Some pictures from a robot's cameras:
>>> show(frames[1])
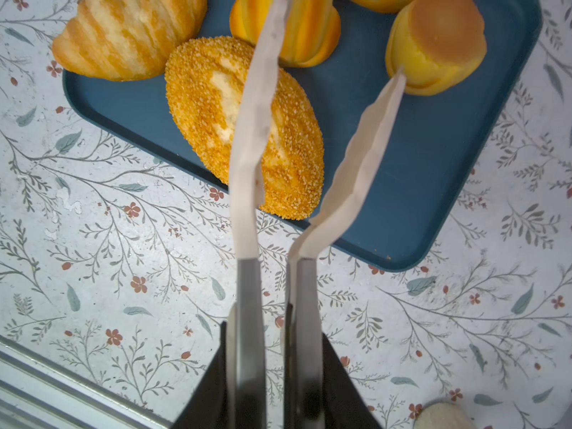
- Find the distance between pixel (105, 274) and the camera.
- 247 mm
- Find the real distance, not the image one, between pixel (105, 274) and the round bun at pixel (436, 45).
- 351 mm
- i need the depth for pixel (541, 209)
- 253 mm
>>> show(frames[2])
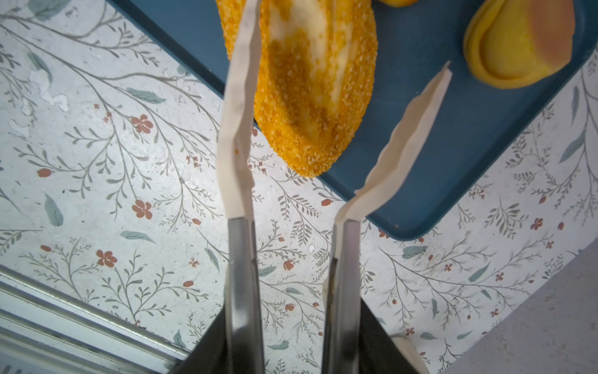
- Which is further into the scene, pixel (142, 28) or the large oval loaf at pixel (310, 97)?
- pixel (142, 28)
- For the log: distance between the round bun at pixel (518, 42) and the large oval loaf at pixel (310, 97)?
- 134 mm
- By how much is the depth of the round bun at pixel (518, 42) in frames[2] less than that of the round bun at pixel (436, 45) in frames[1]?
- 39 mm
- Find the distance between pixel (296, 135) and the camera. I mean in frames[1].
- 190 mm
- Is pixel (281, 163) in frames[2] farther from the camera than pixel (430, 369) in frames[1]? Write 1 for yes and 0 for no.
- 0
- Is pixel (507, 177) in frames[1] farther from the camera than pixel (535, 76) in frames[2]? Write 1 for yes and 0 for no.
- 1
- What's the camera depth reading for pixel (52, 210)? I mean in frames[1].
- 238 mm
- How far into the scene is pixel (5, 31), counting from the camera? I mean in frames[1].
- 217 mm
